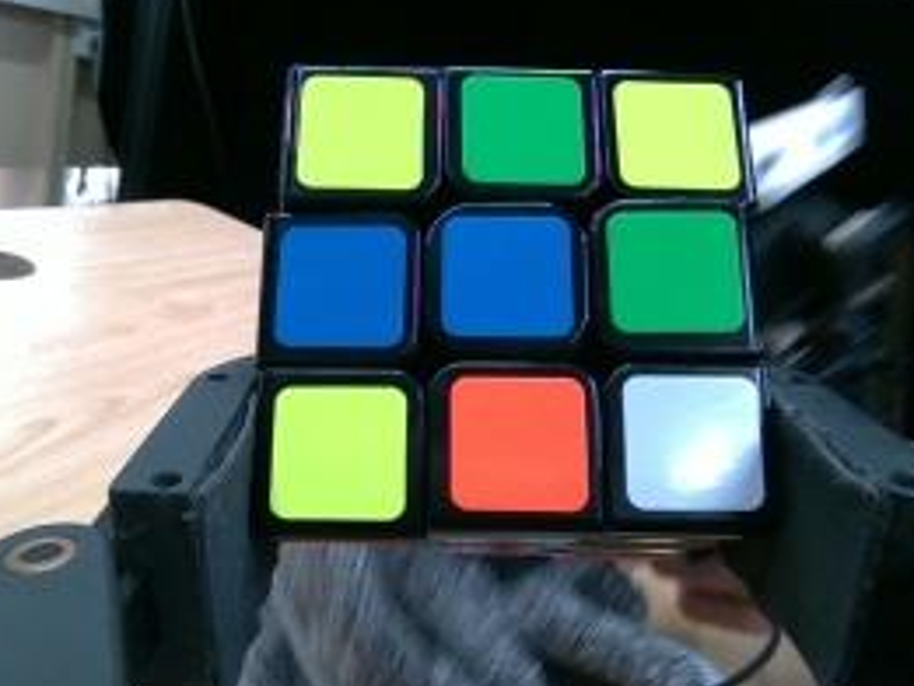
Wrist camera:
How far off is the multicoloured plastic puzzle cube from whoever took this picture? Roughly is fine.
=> 4 inches
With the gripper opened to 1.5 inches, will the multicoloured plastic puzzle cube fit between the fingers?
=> No
